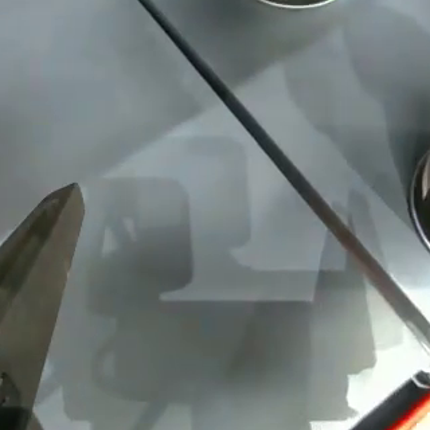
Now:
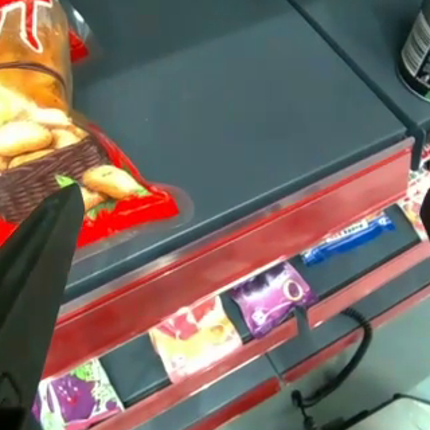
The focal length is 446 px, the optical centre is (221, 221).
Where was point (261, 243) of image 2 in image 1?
out of view
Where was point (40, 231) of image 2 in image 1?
on the gripper
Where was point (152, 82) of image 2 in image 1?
out of view
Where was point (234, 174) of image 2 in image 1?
out of view
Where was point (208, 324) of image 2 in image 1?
hidden
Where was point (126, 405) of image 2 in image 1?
out of view
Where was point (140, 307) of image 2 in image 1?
out of view
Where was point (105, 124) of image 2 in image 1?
out of view
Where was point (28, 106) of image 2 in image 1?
out of view
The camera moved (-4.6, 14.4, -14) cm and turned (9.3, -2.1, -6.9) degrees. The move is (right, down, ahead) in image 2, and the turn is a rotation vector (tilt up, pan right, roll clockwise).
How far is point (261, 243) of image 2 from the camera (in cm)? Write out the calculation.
Match in image 1: out of view, so can't triangulate
Depth by eye ~ 26.5 cm
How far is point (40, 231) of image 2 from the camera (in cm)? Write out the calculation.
Match in image 1: it moves with the camera, so can't triangulate
Depth by eye ~ 10.1 cm
